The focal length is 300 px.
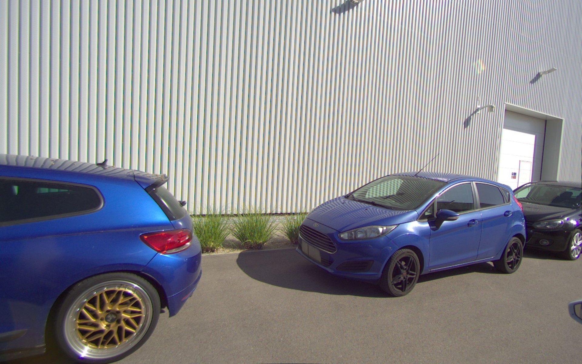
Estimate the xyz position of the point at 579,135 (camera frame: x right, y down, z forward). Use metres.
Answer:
(15.26, -2.49, 15.91)

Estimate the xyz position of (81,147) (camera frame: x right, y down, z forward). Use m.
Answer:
(-4.15, -0.69, 5.85)

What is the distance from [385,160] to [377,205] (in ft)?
20.1

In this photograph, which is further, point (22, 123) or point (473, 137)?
point (473, 137)

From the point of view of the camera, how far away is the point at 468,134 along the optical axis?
11.6 m

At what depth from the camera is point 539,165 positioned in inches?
604

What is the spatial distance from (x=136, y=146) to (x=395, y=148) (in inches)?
295

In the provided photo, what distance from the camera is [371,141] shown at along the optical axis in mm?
9293

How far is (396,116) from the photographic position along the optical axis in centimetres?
968

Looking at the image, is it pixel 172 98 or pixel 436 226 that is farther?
pixel 172 98

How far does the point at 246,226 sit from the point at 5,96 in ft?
16.0

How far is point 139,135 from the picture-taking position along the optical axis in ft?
20.7

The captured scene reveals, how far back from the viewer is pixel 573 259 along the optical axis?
5.66m

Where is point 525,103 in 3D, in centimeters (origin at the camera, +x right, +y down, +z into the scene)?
(1028, -342, 1319)

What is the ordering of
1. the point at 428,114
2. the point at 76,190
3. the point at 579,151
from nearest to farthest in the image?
the point at 76,190, the point at 428,114, the point at 579,151

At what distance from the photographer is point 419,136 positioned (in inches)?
402

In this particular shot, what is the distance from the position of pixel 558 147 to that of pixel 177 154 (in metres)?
17.9

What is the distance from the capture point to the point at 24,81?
5.40m

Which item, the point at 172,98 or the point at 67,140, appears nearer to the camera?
the point at 67,140

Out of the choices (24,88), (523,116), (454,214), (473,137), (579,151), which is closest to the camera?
(454,214)

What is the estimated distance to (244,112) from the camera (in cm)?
730

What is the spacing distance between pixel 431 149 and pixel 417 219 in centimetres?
779

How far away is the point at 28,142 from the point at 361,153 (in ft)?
25.8
